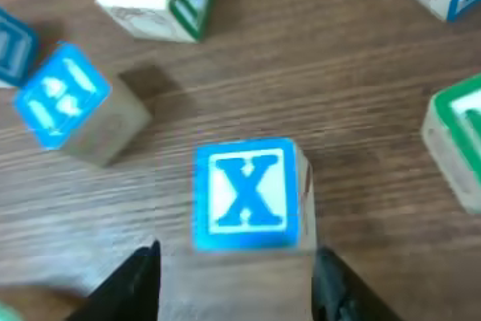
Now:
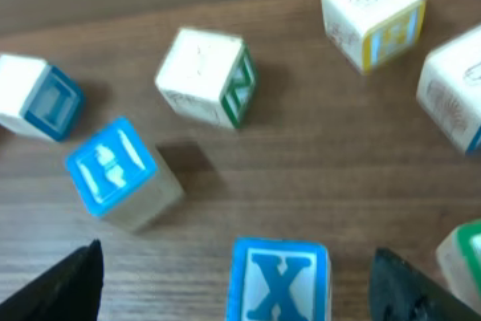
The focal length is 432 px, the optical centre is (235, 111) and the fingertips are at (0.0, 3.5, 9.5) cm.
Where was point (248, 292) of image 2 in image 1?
[214, 199]
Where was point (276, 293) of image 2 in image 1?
[243, 196]
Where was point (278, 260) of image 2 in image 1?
[243, 162]
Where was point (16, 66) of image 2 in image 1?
out of view
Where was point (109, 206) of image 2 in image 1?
[63, 137]
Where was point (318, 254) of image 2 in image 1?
[285, 148]
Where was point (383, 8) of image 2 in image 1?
out of view
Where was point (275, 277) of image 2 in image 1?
[241, 180]
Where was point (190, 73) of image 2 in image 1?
out of view
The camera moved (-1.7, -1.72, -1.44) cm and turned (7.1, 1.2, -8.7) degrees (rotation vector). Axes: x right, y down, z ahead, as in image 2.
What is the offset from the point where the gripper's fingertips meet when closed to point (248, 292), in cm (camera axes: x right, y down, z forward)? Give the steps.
In image 1: (214, 199)
Lens distortion: small
Corrected for the turn = (214, 199) rotated by (-7.1, -1.2, 8.7) degrees = (186, 251)
Parallax in x = 186 - 248 = -62 px
Pixels from centre = 186 - 235 = -49 px
Depth = (focal length × move right - pixels from centre × move ahead) / parallax = (432 × (-1.7) - (-49) × (-1.44)) / (-62) = (-734.4 - 70.56) / (-62) = -804.96 / (-62) = 13.0 cm
Right of the camera = (x - centre x) × depth / focal length = (248 - 235) × 13.0 / 432 = 0.4 cm
Down from the camera = (y - centre y) × depth / focal length = (292 - 111) × 13.0 / 432 = 5.4 cm
Offset = (right, down, depth) - fingertips = (0.4, 5.4, 13.0) - (0.0, 3.5, 9.5) = (0.4, 1.9, 3.5) cm
Would the fingertips close on that exact spot? no
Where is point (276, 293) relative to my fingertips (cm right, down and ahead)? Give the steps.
In image 1: (243, 196)
Lens distortion: small
Corrected for the turn = (243, 196) rotated by (-7.1, -1.2, 8.7) degrees = (217, 253)
Parallax in x = 217 - 276 = -59 px
Pixels from centre = 217 - 235 = -18 px
Depth = (focal length × move right - pixels from centre × move ahead) / parallax = (432 × (-1.7) - (-18) × (-1.44)) / (-59) = (-734.4 - 25.92) / (-59) = -760.32 / (-59) = 12.9 cm
Right of the camera = (x - centre x) × depth / focal length = (276 - 235) × 12.9 / 432 = 1.2 cm
Down from the camera = (y - centre y) × depth / focal length = (293 - 111) × 12.9 / 432 = 5.4 cm
Offset = (right, down, depth) - fingertips = (1.2, 5.4, 12.9) - (0.0, 3.5, 9.5) = (1.2, 1.9, 3.4) cm
Would the fingertips close on that exact spot? no
